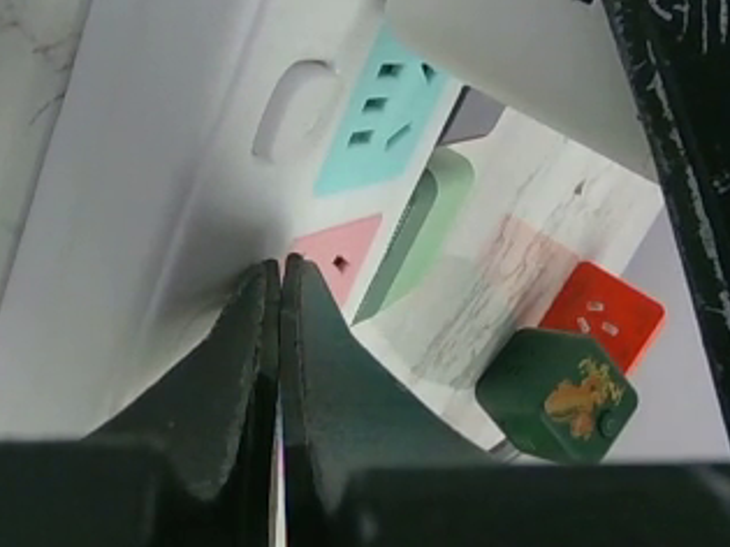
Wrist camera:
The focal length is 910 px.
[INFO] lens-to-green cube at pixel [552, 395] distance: 0.492 meters
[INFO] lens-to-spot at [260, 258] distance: 0.148 meters
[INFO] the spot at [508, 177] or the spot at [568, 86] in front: the spot at [568, 86]
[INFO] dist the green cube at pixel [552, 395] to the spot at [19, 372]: 0.382 meters
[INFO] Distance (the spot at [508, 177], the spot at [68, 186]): 0.247 meters
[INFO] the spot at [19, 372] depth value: 0.146 meters
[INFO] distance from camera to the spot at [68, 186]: 0.133 meters
